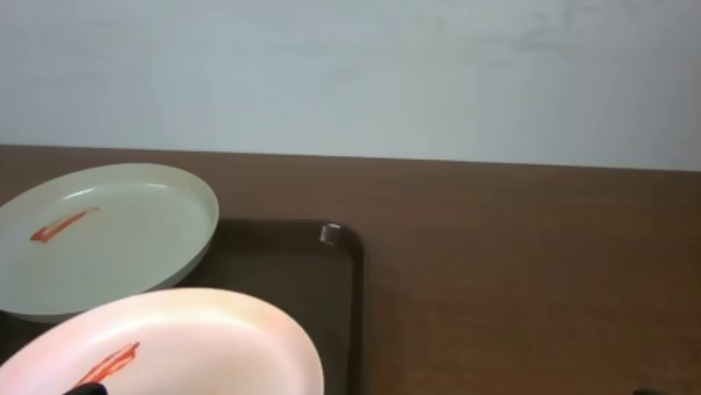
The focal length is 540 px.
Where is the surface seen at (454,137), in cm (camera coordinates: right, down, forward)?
(11.8, -6.7, 60.0)

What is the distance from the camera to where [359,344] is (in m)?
0.341

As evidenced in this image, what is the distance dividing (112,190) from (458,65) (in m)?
0.362

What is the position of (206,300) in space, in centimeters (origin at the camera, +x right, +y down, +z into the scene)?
(-9.6, 6.9, 35.8)

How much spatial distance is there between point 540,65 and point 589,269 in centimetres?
23.7

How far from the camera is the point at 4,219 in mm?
436

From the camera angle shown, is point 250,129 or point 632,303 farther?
point 250,129

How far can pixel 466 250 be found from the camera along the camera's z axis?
44.5 centimetres

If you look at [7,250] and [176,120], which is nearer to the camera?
[7,250]

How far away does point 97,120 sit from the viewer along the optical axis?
0.642 meters

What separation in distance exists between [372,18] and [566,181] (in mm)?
267

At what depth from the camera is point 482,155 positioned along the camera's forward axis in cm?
60.7

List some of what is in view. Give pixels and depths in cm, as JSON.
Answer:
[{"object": "plain white wall", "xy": [339, 40], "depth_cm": 56.5}]

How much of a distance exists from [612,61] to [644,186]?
0.135m

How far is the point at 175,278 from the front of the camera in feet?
1.283

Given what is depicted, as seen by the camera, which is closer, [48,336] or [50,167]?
[48,336]

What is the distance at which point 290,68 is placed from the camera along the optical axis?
585 mm

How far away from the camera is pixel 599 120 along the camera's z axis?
0.576 metres
